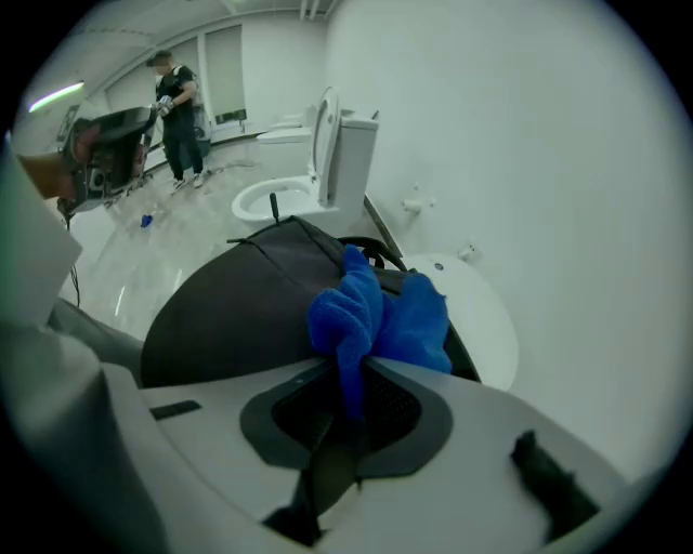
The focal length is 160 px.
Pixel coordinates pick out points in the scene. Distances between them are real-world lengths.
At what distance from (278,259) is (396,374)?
151 mm

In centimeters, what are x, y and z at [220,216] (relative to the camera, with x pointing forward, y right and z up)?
(112.3, -106.6, 50.7)

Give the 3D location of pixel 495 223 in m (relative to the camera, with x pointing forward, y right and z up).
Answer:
(0.388, 0.453, 0.166)

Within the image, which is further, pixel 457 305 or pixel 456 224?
pixel 456 224

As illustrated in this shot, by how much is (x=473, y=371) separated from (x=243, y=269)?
384mm

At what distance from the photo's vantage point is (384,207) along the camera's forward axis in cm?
103.5

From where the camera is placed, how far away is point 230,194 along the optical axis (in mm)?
1323

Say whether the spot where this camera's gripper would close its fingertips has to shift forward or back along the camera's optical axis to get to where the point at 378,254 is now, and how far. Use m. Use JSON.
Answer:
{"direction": "forward", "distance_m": 0.214}

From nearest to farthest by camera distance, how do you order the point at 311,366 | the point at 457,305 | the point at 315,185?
the point at 311,366 < the point at 457,305 < the point at 315,185

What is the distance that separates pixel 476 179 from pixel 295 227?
23.17 inches

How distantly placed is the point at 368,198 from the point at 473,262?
979 mm

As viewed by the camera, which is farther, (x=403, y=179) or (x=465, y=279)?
(x=403, y=179)

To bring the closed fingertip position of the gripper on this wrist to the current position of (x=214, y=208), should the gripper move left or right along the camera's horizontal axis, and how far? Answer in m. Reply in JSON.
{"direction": "left", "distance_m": 1.204}

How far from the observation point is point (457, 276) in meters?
0.328

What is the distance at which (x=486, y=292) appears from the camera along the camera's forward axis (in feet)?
1.059

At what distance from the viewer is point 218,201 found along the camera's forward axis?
124.3 cm

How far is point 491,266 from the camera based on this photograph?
43.0cm

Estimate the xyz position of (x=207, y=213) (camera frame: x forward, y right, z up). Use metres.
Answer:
(1.140, -1.249, 0.568)

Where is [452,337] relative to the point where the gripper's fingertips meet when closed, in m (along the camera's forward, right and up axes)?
(0.148, 0.194, -0.054)

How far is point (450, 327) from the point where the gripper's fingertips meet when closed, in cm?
24.9

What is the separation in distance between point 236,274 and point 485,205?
652 millimetres

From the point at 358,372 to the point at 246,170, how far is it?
96.63 inches

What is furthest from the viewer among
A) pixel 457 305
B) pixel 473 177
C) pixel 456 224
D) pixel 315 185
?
pixel 315 185

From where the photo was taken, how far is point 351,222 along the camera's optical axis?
724mm

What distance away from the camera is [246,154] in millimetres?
2014

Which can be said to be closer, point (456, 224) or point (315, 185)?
point (456, 224)

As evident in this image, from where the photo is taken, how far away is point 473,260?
1.620 feet
